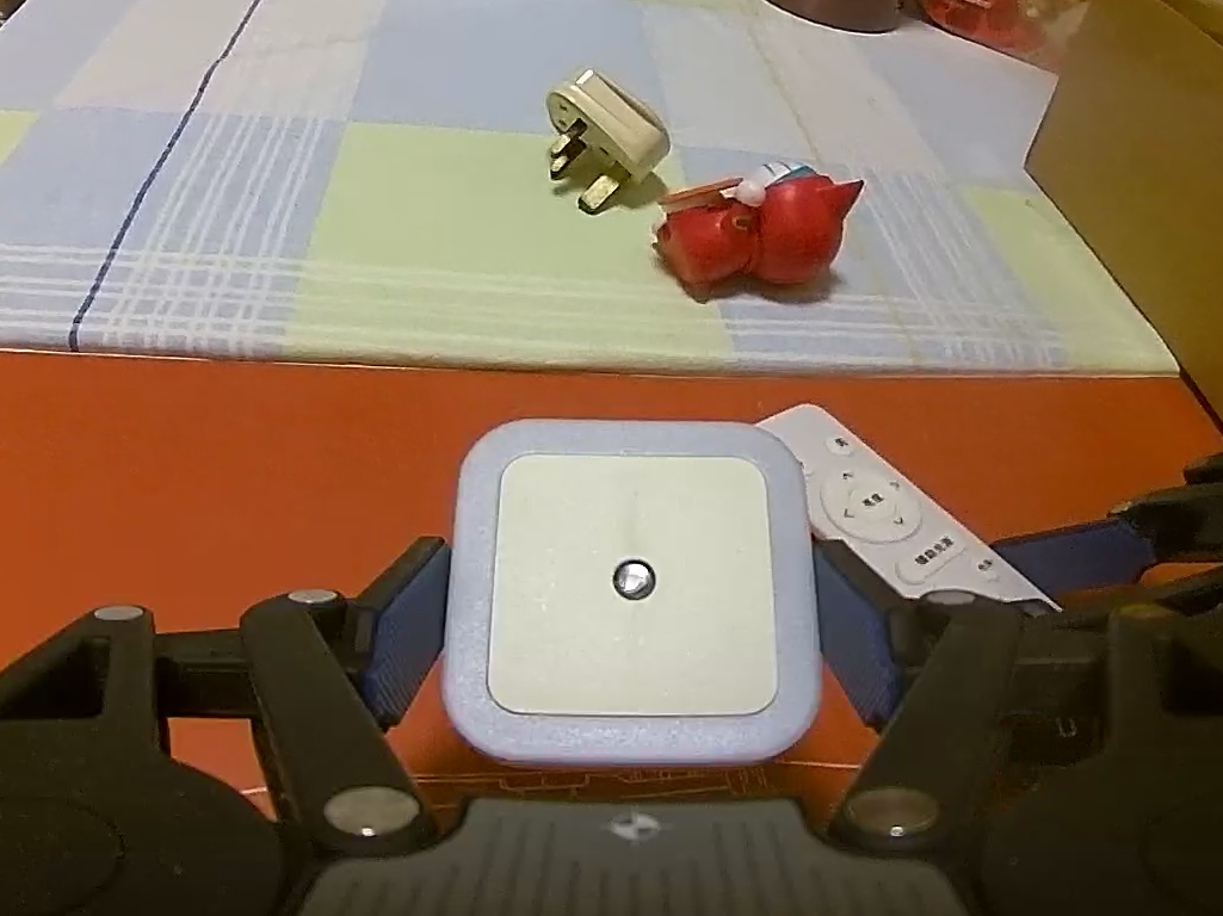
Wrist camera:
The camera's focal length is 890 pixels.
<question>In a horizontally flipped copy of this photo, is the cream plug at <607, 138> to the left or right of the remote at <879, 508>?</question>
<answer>right</answer>
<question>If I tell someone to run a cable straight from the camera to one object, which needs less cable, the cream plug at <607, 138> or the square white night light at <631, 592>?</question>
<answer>the square white night light</answer>
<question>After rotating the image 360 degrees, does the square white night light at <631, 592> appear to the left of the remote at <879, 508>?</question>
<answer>yes</answer>
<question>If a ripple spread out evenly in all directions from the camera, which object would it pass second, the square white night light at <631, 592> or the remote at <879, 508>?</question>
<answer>the remote</answer>
